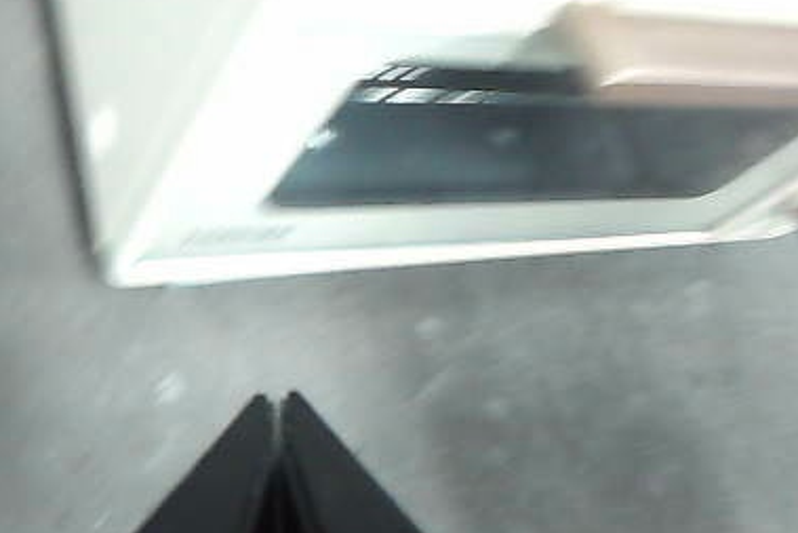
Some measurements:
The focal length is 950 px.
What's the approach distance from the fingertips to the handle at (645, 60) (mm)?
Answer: 136mm
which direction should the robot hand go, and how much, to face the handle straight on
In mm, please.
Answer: Right by 92mm, up by 16mm
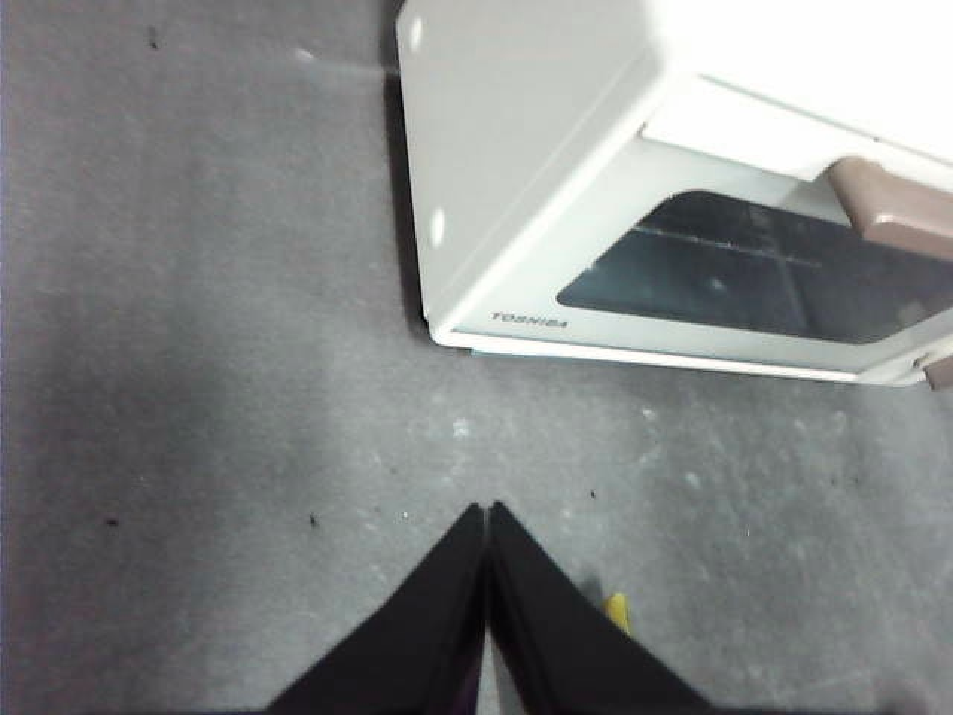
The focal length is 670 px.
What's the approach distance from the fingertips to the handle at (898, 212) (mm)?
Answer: 113mm
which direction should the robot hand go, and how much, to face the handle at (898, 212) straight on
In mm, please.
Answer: Right by 129mm, up by 39mm
